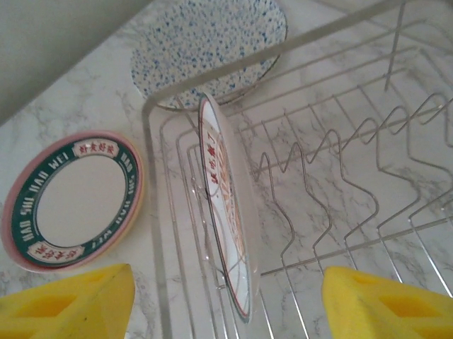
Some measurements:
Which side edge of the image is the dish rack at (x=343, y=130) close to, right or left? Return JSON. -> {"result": "right"}
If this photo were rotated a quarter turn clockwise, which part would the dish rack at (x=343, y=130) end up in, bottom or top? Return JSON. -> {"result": "bottom"}
